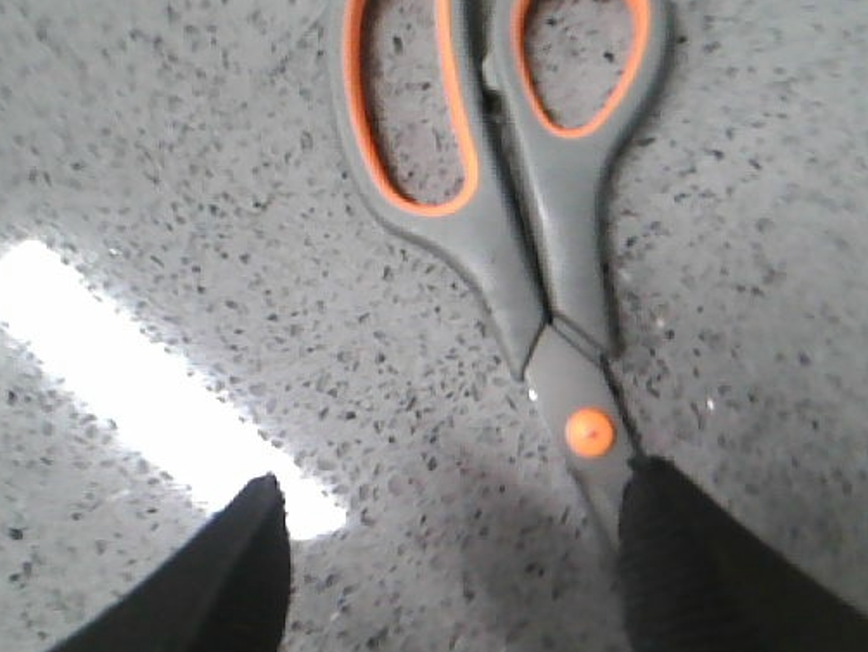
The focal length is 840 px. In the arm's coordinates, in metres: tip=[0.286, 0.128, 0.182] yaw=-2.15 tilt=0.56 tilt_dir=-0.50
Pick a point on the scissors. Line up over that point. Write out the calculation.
Scissors: at (566, 201)
Where the gripper would land: (479, 506)
Offset right in the picture ≈ 0.021 m
Offset up in the picture ≈ 0.064 m
Picture right, in the arm's axes = (cos(yaw), sin(yaw)) = (cos(-2.15), sin(-2.15)) = (-0.547, -0.837)
Picture up, in the arm's axes = (-sin(yaw), cos(yaw)) = (0.837, -0.547)
Move = offset right × picture right + offset up × picture up = 0.021 × (-0.547, -0.837) + 0.064 × (0.837, -0.547) = (0.042, -0.053) m
Goal = tip + move = (0.286, 0.128) + (0.042, -0.053) = (0.328, 0.075) m
Distance to move = √(0.042² + (-0.053)²) = 0.068 m
Lined up to begin with (within 0.02 m)? 0.068 ≥ 0.02, so no
